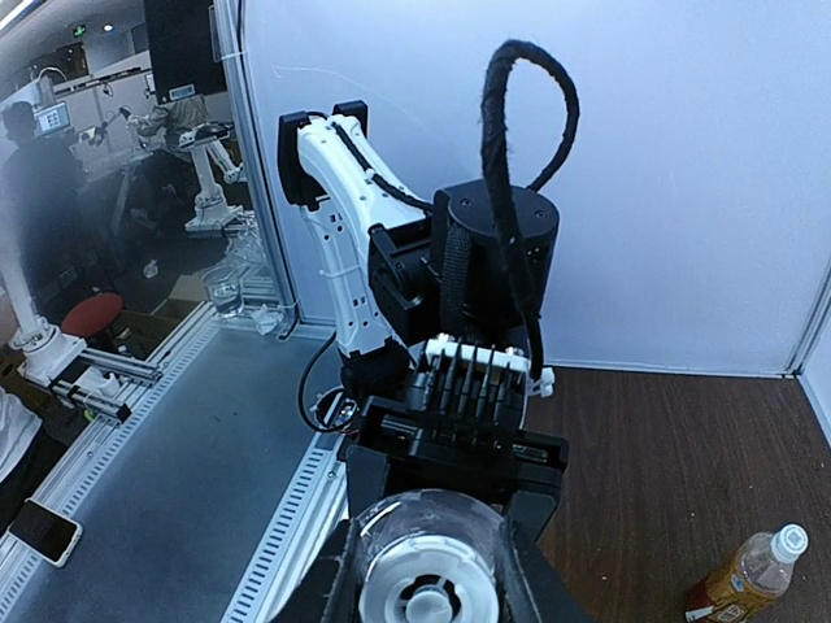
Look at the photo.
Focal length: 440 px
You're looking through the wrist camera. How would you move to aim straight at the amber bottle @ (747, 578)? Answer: Right 28.5 cm, down 23.6 cm
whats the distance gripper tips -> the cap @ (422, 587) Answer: 1.2 cm
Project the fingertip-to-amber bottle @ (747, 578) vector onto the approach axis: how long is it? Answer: 8.4 cm
